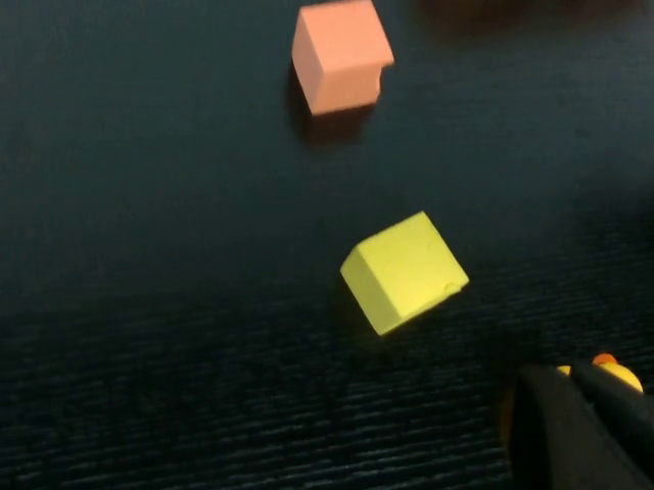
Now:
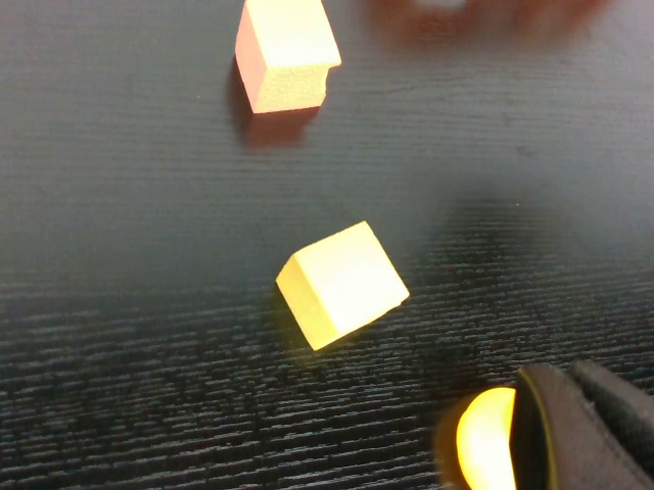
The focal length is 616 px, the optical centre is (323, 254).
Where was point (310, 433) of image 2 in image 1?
[379, 412]
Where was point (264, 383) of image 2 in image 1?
[333, 367]
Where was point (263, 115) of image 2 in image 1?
[321, 116]
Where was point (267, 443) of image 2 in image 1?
[339, 422]
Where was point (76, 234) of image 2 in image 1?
[157, 236]
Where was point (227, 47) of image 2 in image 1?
[284, 53]
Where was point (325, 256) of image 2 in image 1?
[385, 246]
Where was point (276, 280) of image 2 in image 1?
[340, 270]
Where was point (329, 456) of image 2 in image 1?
[398, 434]
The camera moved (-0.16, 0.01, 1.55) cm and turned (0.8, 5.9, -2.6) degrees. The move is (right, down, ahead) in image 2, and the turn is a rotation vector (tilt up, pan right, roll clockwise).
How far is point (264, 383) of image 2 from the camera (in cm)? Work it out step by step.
Match in image 1: (333, 367)
Lens distortion: small
With the camera's turn undone = (333, 367) rotated by (-0.8, -5.9, 2.6) degrees = (264, 375)
Disparity in y = 375 - 383 = -8 px, too small to triangulate
Depth: about 25.8 cm
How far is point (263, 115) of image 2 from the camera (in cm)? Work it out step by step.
Match in image 1: (321, 116)
Lens distortion: small
With the camera's turn undone = (321, 116) rotated by (-0.8, -5.9, 2.6) degrees = (264, 123)
Disparity in y = 123 - 115 = 8 px, too small to triangulate
Depth: about 30.9 cm
